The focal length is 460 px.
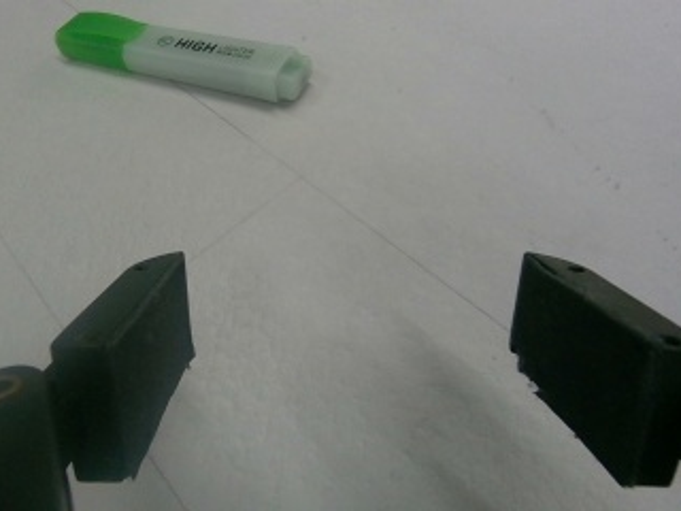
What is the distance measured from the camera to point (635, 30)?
8.50 inches

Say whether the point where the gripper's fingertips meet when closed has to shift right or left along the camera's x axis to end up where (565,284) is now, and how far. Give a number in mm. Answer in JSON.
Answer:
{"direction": "right", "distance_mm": 38}

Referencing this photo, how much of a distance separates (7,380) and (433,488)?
9.6 cm

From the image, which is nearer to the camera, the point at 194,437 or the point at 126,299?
the point at 126,299

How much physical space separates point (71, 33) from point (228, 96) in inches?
3.22

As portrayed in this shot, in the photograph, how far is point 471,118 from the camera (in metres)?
0.186

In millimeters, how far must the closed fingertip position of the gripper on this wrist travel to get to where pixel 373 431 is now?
41

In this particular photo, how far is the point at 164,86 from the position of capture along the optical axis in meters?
0.199

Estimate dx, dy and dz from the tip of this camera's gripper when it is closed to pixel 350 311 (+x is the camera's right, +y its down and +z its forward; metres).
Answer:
(0.001, 0.011, 0.028)

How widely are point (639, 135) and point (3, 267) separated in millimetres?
235

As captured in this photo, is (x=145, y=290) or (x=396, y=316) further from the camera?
(x=396, y=316)

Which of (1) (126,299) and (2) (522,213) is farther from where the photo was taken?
(2) (522,213)

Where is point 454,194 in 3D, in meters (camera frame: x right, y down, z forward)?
(0.040, -0.021, 0.165)

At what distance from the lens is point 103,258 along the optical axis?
15.1cm

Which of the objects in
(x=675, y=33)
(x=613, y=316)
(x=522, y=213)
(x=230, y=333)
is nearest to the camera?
(x=613, y=316)

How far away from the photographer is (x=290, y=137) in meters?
0.181

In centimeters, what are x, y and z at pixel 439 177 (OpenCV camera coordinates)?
(3.5, -2.8, 16.9)

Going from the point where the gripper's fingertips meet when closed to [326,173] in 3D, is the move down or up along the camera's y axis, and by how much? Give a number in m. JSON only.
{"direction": "up", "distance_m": 0.037}

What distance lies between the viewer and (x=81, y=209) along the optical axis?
0.163 metres

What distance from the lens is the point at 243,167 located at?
17.3cm

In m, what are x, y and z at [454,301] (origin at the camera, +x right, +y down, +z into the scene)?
(0.034, 0.014, 0.143)

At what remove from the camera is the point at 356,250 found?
15.2cm

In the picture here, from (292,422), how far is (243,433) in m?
0.013

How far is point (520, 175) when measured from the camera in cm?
17.0

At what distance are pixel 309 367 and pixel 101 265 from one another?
0.079 metres

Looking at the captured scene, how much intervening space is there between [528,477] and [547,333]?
0.049 meters

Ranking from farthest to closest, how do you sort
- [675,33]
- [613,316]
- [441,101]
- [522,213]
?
[675,33] → [441,101] → [522,213] → [613,316]
